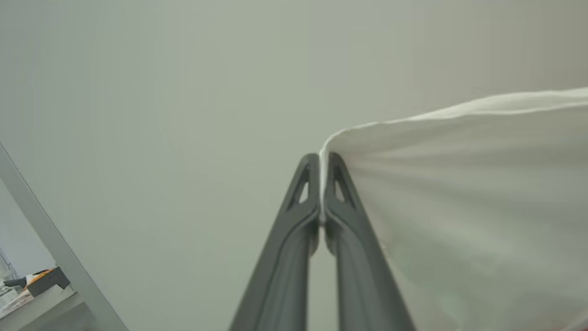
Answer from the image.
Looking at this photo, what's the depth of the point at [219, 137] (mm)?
About 364 millimetres.
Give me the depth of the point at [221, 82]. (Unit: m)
The depth is 0.352 metres.
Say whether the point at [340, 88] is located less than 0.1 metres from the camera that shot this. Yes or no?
No
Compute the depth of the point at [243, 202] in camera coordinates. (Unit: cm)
Around 38.2 centimetres.
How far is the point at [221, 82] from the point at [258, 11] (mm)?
Around 91 millimetres, point to point.
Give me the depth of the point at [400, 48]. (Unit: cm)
Roughly 35.5 centimetres from the viewpoint.
